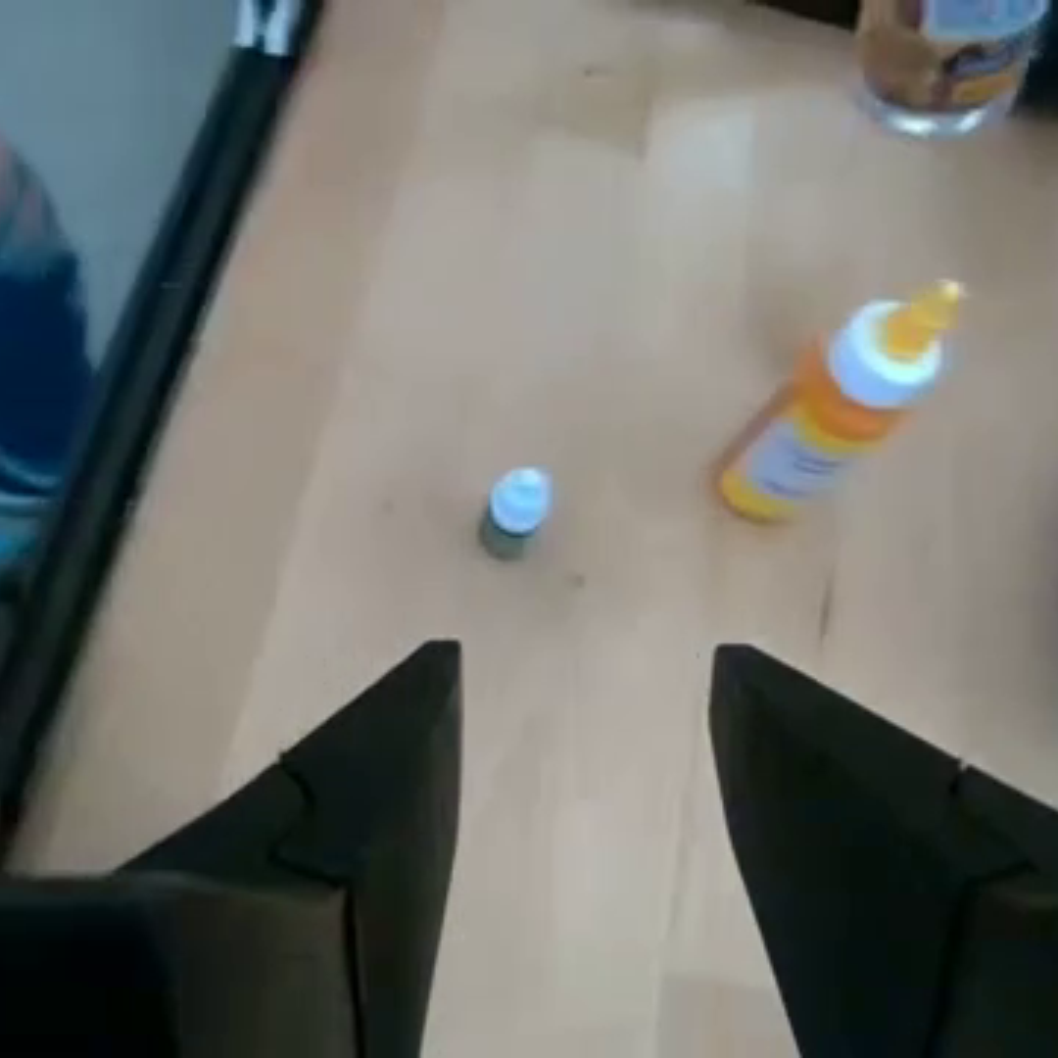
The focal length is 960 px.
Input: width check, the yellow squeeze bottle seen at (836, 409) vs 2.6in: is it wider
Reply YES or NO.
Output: NO
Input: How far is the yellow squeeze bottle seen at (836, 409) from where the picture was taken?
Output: The depth is 27.4cm.
